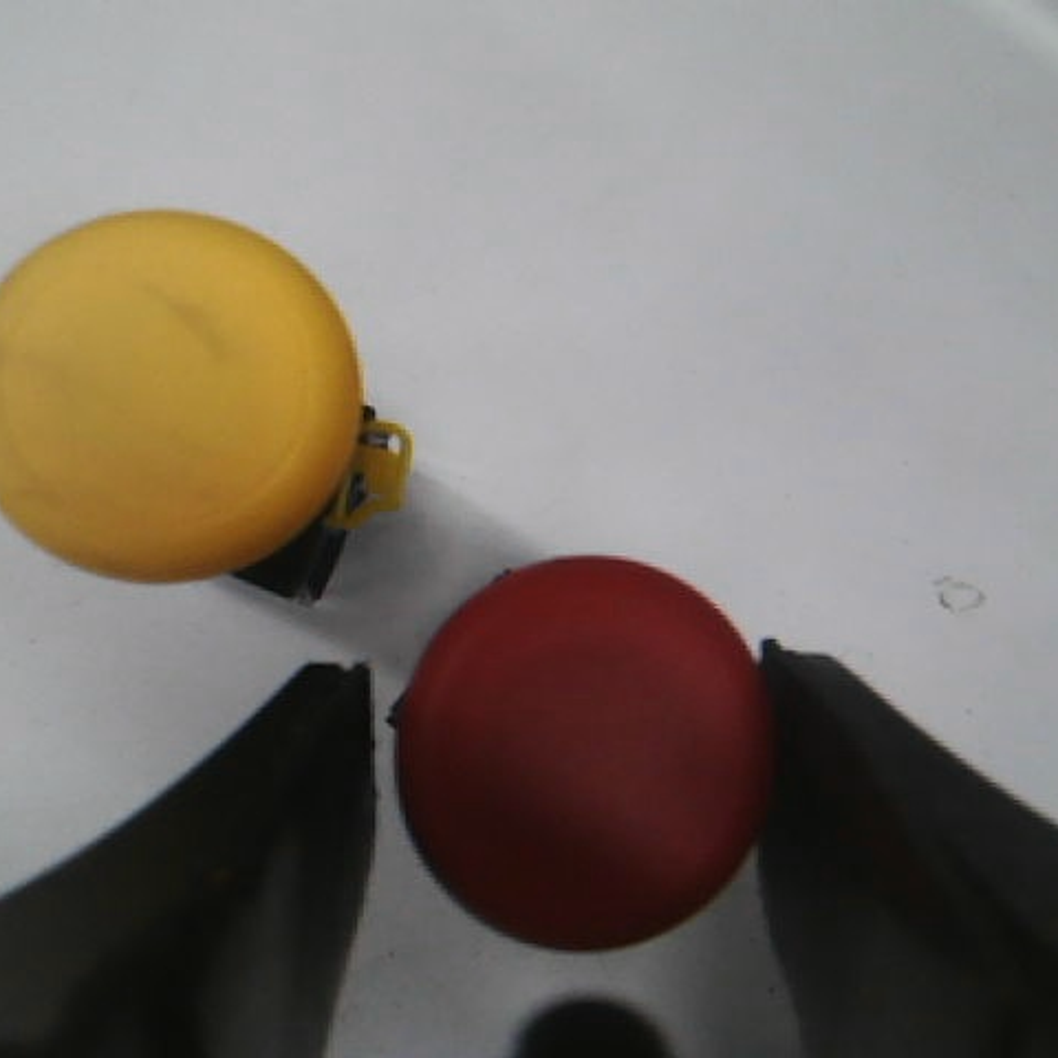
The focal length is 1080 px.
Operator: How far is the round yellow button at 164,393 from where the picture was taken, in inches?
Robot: About 4.2 in from the camera.
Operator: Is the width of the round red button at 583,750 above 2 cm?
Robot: Yes
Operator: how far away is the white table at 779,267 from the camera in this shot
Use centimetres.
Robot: 20.1 cm.
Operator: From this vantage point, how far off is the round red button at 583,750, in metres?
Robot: Depth: 0.105 m.
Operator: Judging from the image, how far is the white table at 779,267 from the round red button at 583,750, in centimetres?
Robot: Estimated: 12.2 cm.
